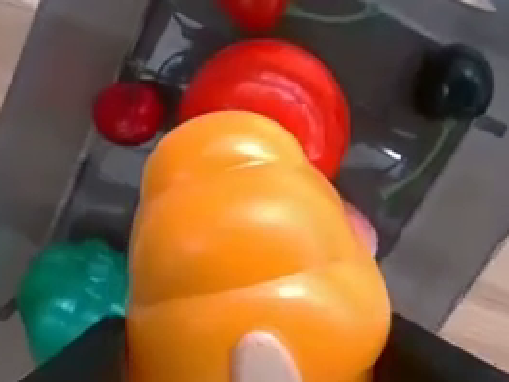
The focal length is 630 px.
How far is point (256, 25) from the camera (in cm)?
19.8
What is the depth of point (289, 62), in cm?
18.0
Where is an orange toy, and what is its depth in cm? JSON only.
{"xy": [260, 304], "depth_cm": 8.7}
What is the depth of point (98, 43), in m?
0.226
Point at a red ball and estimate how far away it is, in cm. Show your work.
Pixel: (129, 106)
Opposite edges: (93, 114), (164, 114)
Size in pixels = 164 - 93 = 71 px
Actual size ≈ 2.4 cm
Distance = focal length × actual size / size in pixels = 630 × 2.4 / 71 = 21.3 cm
